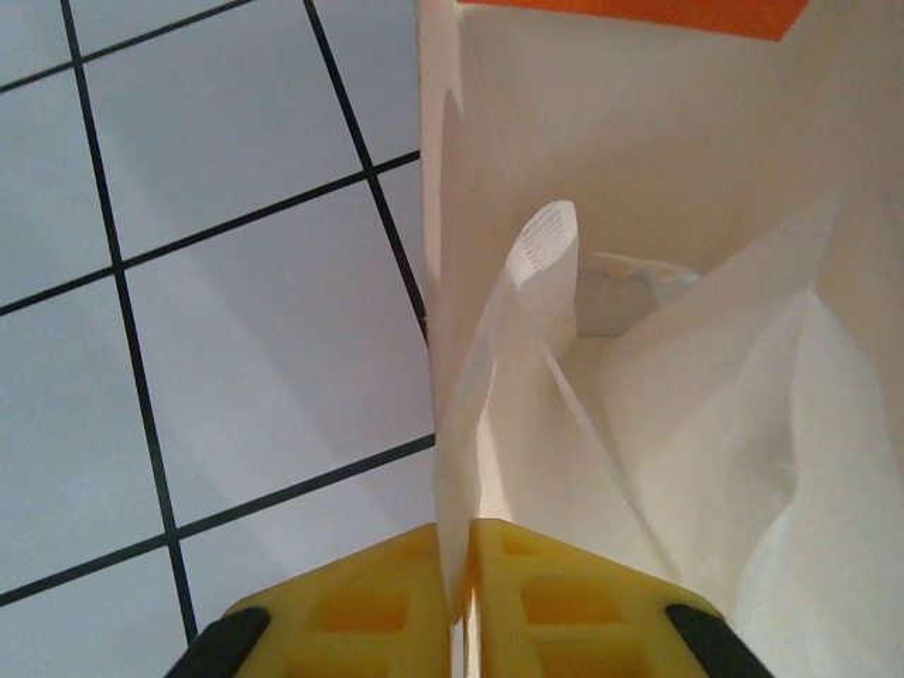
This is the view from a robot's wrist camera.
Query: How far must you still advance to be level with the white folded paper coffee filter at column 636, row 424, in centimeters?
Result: 6.8 cm.
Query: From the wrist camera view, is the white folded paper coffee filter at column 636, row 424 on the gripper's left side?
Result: No.
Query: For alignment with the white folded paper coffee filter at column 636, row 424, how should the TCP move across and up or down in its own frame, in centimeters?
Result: Right 5.2 cm, then down 2.1 cm.
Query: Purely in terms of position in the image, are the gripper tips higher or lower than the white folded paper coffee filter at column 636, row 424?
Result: Lower.
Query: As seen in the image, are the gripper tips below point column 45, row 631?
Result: No.
